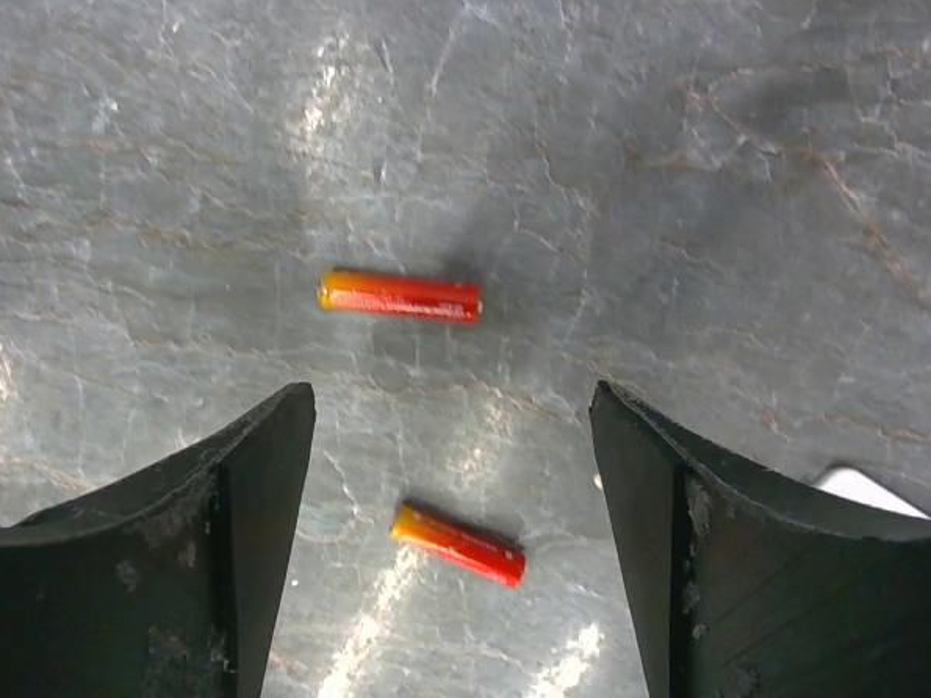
Q: How far away is the orange battery seen at column 442, row 537 from the hand's fingertips in cm?
A: 5.9
